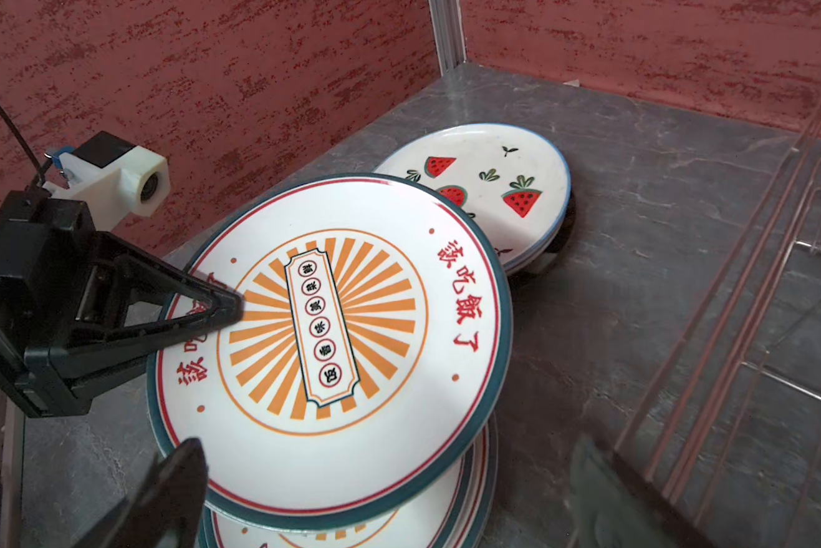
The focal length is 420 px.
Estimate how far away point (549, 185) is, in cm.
37.6
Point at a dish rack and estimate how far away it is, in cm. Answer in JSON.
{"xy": [807, 430], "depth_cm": 23.5}
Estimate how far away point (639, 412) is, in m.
0.260
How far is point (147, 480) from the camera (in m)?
0.079
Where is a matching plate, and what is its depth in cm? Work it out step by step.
Pixel: (337, 397)
Endpoints: (262, 525), (406, 181)
Apparent size = √((406 - 262)² + (525 - 181)²) = 373 px
Physical size ≈ 17.7 cm
Distance from the camera = focal length × physical size / apparent size = 420 × 17.7 / 373 = 19.9 cm
